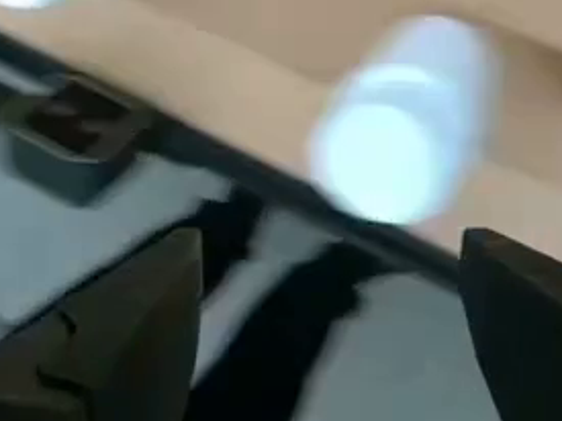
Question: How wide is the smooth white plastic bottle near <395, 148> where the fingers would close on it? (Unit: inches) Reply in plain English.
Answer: To fit around the smooth white plastic bottle near <395, 148>, the fingers should spread 1.7in.

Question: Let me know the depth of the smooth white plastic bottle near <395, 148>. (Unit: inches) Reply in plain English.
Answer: The scene depth at the smooth white plastic bottle near <395, 148> is 6.9in.

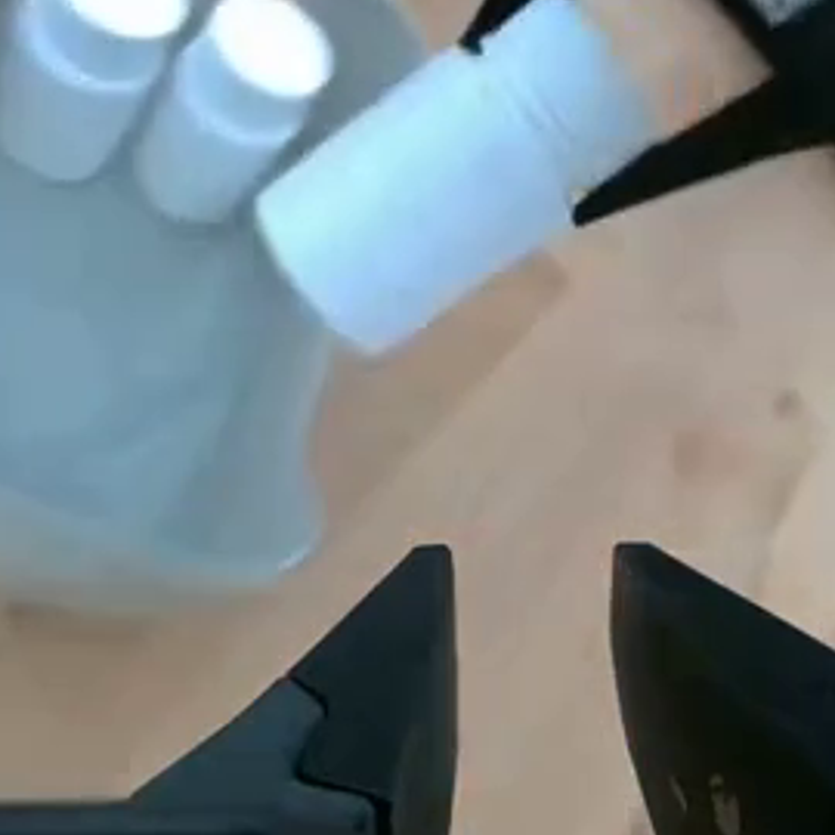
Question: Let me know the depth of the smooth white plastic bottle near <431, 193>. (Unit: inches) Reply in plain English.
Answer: The scene depth at the smooth white plastic bottle near <431, 193> is 6.9in.

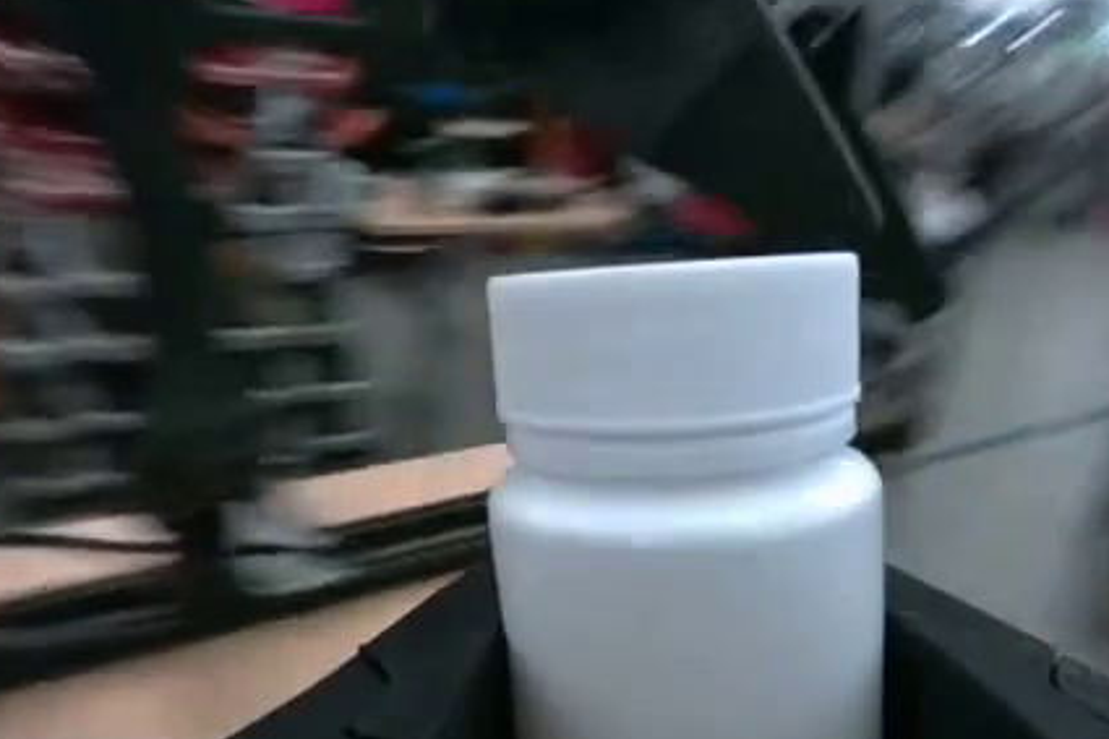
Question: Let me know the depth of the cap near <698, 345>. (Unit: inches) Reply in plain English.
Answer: The scene depth at the cap near <698, 345> is 2.9in.

